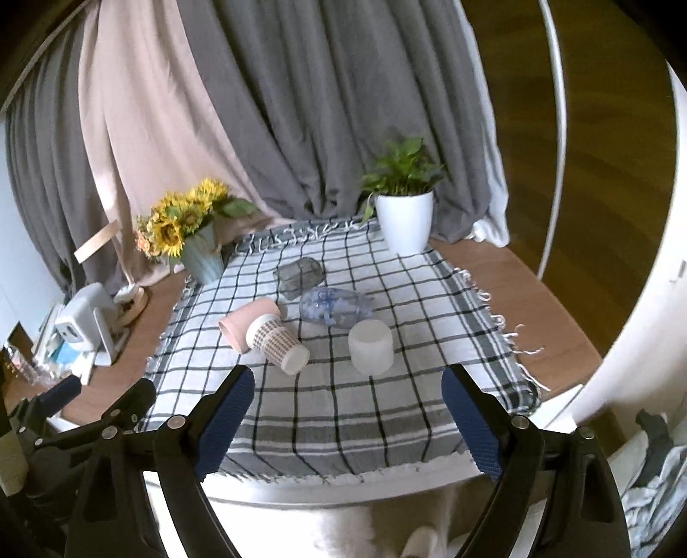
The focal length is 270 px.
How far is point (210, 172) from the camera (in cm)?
61.2
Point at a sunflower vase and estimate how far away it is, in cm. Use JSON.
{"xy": [201, 253], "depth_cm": 61.1}
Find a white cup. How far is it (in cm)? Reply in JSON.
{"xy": [370, 347], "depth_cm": 35.2}
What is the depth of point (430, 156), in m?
0.56
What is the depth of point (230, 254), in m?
0.76
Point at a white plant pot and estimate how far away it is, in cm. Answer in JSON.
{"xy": [406, 221], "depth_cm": 56.2}
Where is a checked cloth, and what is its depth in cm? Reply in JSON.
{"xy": [386, 399], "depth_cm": 34.4}
